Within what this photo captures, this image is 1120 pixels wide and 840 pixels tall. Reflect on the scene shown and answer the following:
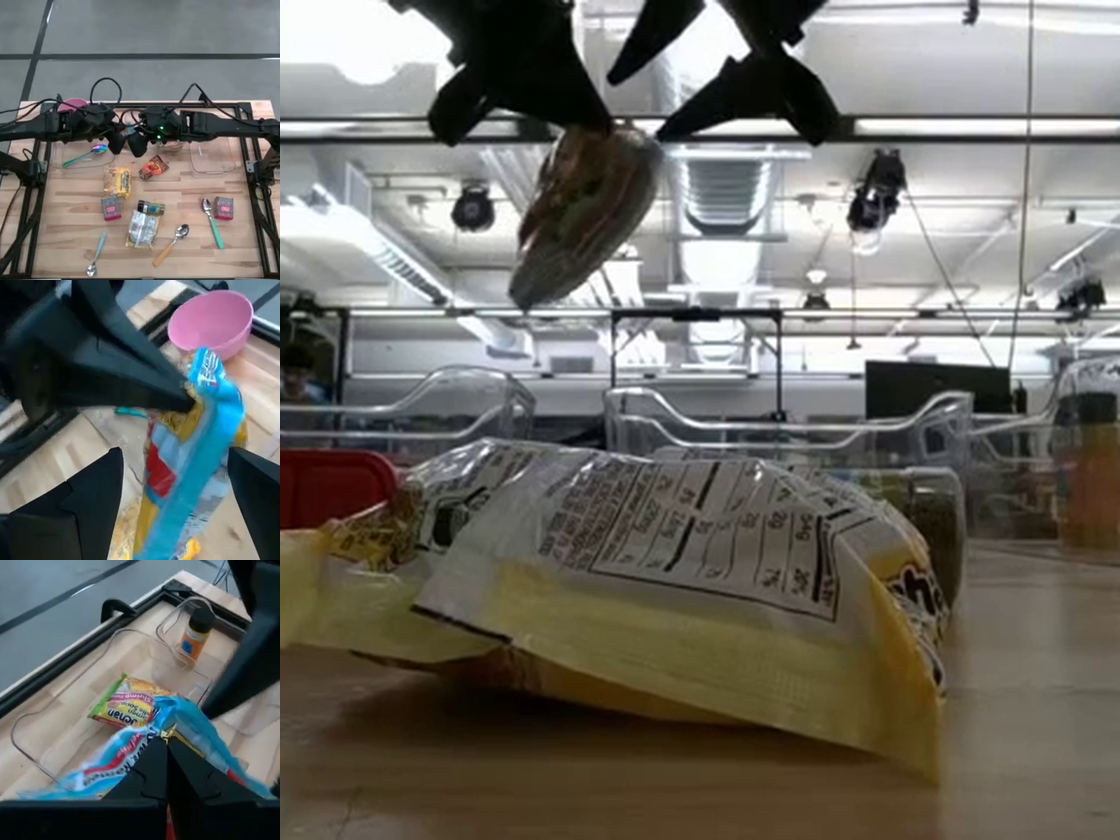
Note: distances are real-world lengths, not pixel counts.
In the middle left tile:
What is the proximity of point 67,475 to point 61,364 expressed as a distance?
41.3cm

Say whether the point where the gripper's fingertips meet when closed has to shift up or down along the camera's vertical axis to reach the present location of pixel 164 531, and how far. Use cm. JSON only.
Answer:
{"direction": "down", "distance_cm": 3.9}

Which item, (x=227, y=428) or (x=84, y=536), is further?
(x=227, y=428)

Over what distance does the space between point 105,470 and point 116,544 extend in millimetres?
295

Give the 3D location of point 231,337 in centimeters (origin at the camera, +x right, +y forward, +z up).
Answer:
(17.3, 46.4, 15.6)

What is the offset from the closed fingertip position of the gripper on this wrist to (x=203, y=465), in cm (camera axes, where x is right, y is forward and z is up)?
(1.0, 0.0, -0.1)

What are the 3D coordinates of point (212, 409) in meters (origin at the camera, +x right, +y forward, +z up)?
(0.031, 0.104, 0.004)

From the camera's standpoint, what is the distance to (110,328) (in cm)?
11.0

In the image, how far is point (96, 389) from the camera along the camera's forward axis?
0.117 m

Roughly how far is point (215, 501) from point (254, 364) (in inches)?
15.12

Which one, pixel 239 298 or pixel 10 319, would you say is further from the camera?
pixel 239 298

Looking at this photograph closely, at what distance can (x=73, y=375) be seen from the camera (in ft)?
0.365

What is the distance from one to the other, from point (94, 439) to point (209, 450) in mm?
413

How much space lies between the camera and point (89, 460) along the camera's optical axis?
0.480 meters

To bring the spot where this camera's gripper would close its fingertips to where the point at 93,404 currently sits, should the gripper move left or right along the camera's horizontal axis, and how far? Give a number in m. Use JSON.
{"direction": "left", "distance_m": 0.041}

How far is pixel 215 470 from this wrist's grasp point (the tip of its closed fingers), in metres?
0.016

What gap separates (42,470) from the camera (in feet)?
1.688

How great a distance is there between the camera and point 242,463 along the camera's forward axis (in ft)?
0.316

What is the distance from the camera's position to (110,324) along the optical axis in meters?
0.111

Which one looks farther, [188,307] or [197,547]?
[188,307]

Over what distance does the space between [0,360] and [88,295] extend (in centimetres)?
4.3

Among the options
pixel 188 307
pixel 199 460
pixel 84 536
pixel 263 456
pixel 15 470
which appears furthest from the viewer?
pixel 15 470

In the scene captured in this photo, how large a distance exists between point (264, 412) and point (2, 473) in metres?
0.525

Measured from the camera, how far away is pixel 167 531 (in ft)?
0.420

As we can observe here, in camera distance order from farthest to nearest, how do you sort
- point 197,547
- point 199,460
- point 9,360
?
point 197,547 → point 199,460 → point 9,360

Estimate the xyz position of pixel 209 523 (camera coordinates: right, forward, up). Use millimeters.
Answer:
(96, 341, -142)

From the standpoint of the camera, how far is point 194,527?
0.425ft
